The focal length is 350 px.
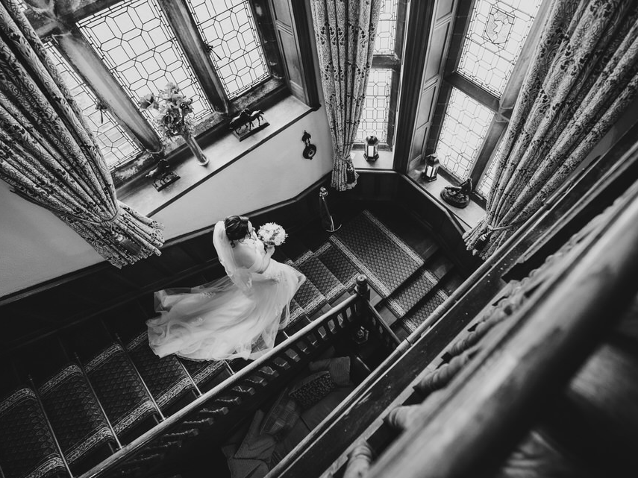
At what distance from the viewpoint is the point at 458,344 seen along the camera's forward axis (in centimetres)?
125

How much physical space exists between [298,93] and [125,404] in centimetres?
322

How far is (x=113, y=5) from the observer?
2.44 metres

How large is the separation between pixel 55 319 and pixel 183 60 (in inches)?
99.5

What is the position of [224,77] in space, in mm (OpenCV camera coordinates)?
(-861, -1479, 3262)

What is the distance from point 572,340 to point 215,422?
3008 mm

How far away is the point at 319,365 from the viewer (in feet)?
11.6

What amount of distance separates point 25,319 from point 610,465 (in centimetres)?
386

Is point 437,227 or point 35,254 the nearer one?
point 35,254

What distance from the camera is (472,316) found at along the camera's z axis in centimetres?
160

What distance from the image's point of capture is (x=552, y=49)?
6.45 ft

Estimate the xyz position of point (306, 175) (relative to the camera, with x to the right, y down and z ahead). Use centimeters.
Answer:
(-15, -75, 421)

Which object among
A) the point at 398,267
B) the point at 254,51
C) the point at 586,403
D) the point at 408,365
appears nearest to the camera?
the point at 586,403

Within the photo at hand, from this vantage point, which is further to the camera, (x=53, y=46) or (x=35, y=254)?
(x=35, y=254)

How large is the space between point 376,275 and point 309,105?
6.83 feet

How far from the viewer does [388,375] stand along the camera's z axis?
5.27 ft

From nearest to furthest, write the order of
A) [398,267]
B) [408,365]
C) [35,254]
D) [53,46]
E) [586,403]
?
1. [586,403]
2. [408,365]
3. [53,46]
4. [35,254]
5. [398,267]

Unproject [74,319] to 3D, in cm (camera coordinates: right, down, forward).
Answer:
(-224, 74, 333)

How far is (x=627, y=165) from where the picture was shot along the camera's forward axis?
1.18 metres

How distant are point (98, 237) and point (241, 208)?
4.59ft

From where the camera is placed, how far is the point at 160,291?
3.47m

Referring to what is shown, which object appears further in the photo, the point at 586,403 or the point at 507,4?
the point at 507,4

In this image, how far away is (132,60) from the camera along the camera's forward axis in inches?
106
